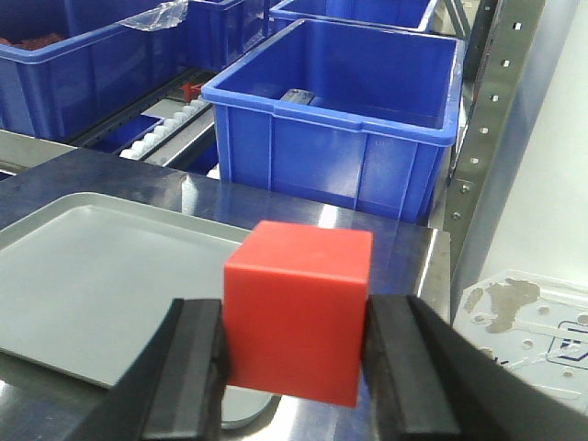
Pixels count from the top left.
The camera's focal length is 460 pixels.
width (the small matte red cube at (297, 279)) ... 3.3 centimeters
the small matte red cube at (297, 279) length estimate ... 4.8 centimeters
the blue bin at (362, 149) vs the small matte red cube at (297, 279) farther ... the blue bin
